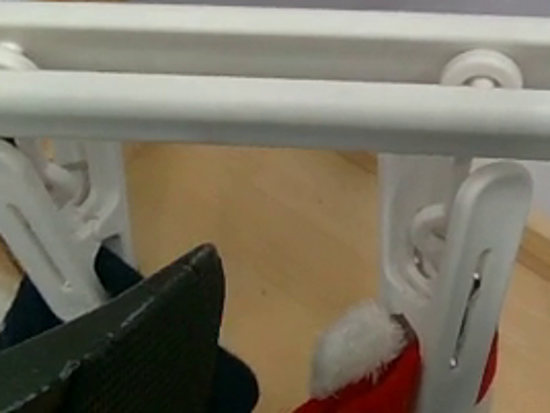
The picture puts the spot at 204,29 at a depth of 10.5 cm.
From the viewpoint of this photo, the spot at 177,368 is 12.3 cm away.
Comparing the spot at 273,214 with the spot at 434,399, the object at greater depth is the spot at 273,214.
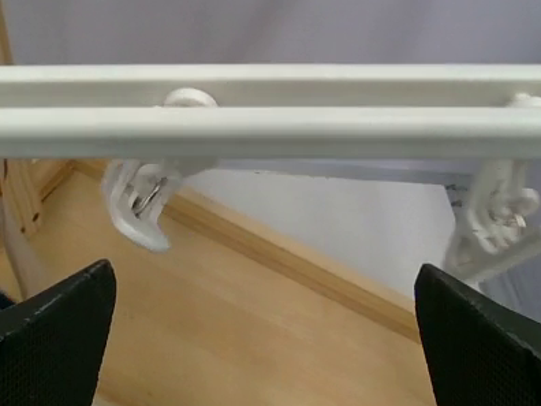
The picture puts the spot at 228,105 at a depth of 10.9 cm.
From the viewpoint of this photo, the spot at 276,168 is 69.6 cm away.
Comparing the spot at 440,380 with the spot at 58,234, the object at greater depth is the spot at 58,234.
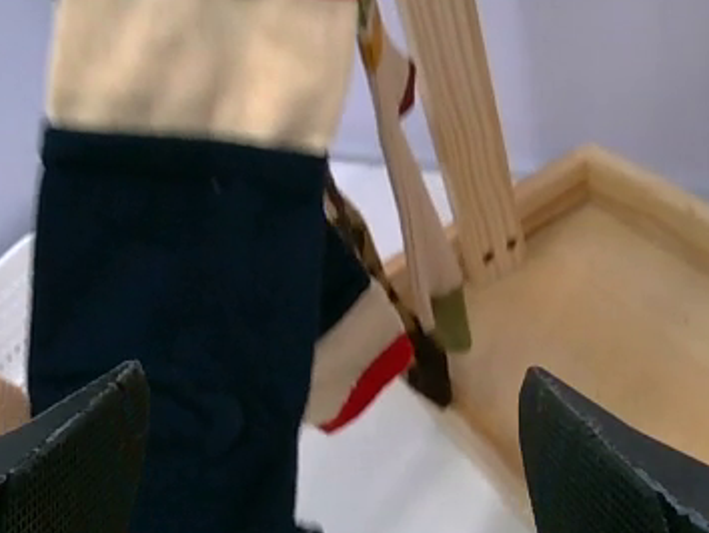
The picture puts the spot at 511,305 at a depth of 59.0 cm.
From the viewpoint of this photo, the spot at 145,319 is 19.5 cm away.
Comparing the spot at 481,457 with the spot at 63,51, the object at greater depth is the spot at 481,457.
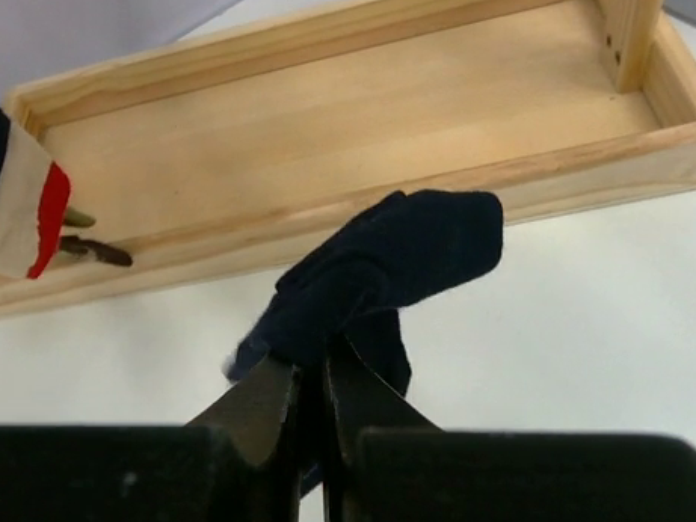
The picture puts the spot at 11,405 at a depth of 42.6 cm.
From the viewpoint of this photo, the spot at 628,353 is 35.6 cm away.
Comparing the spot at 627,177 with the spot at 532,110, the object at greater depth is the spot at 532,110.
